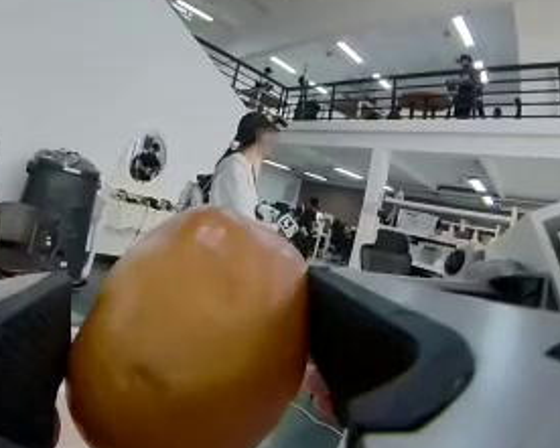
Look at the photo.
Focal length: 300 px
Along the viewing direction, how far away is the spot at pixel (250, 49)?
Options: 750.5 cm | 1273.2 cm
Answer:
750.5 cm
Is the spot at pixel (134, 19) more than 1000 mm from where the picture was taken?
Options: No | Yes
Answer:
Yes
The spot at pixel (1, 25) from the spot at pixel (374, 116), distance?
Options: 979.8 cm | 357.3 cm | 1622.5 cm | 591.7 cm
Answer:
591.7 cm
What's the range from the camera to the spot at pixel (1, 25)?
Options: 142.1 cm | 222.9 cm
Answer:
142.1 cm
